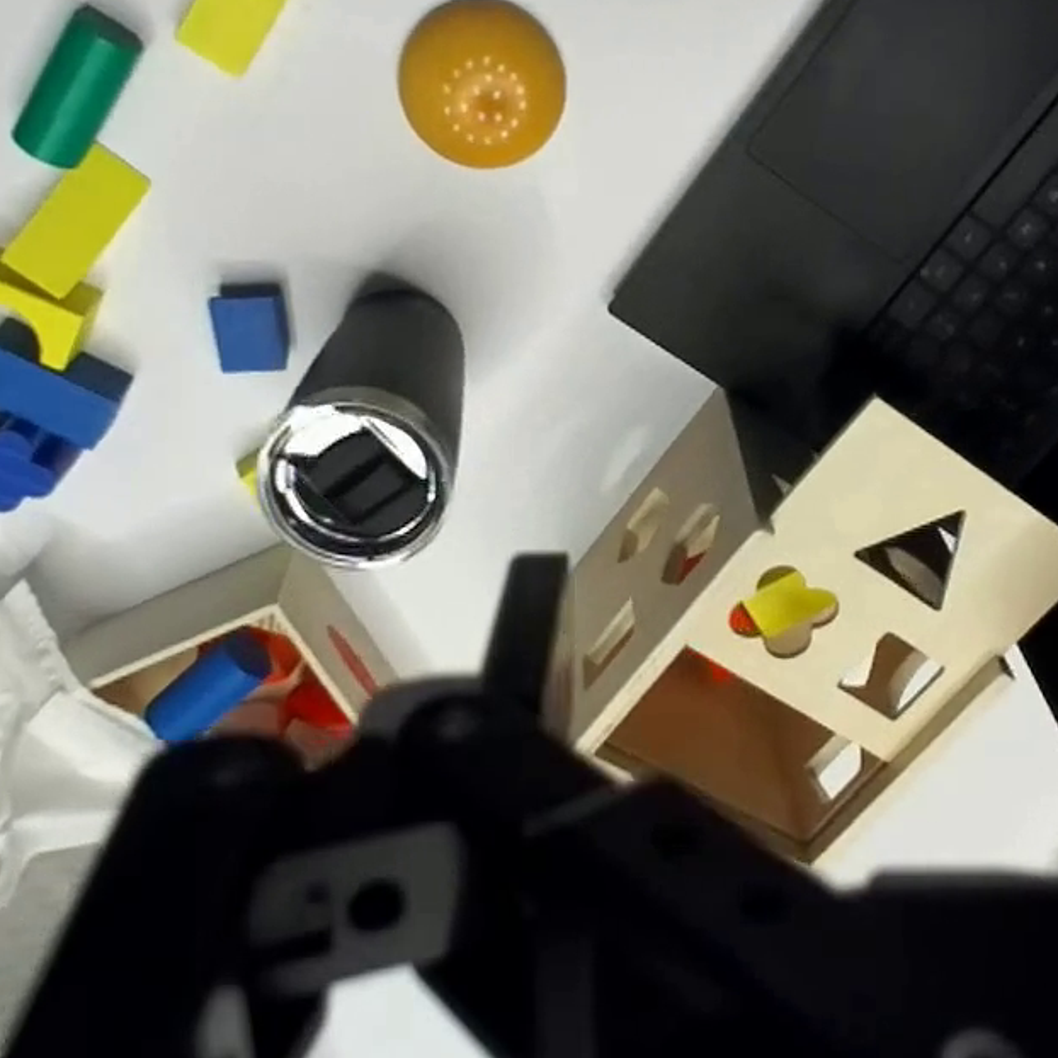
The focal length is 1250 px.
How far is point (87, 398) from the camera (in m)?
0.560
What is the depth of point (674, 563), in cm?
54.5
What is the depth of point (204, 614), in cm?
60.0
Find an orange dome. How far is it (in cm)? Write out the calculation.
Location: (480, 56)
Endpoints: (398, 82), (565, 82)
Apparent size = 565 − 398 = 167 px
Real size ≈ 7.0 cm
Distance = focal length × real size / apparent size = 1250 × 7.0 / 167 = 52.4 cm
